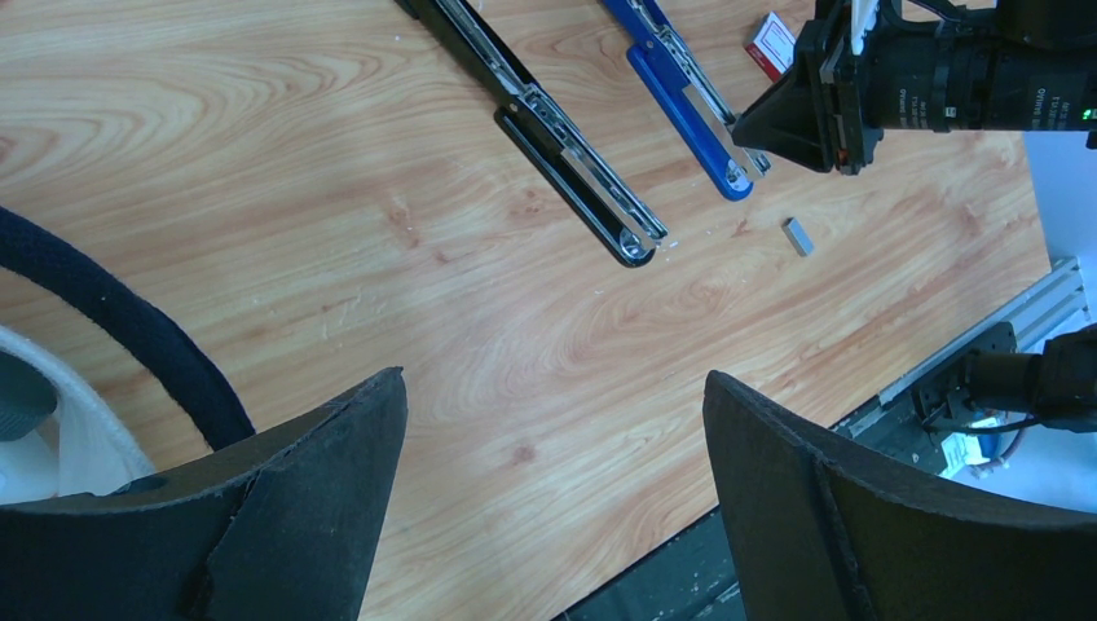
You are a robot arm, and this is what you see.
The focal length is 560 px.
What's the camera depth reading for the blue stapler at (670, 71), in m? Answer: 0.418 metres
